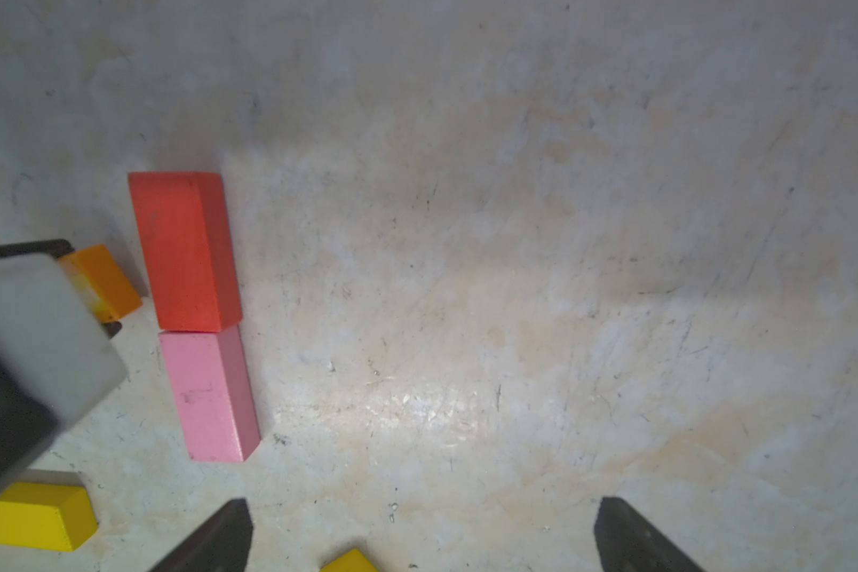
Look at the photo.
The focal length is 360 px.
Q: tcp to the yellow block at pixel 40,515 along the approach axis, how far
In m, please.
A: Approximately 0.057 metres.
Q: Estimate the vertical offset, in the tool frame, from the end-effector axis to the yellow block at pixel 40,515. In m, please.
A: 0.094 metres down.
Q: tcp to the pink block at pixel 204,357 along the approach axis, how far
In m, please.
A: Approximately 0.062 metres.
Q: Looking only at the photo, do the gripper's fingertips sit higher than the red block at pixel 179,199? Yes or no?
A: No.
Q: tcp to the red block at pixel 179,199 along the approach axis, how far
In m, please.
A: Approximately 0.072 metres.
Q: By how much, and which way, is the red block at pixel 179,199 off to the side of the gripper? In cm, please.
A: 9.4 centimetres to the left.
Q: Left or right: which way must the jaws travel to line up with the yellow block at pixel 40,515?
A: Left.
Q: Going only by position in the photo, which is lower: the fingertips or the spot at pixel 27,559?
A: The spot at pixel 27,559.
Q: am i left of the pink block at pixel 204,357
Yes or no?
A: No.
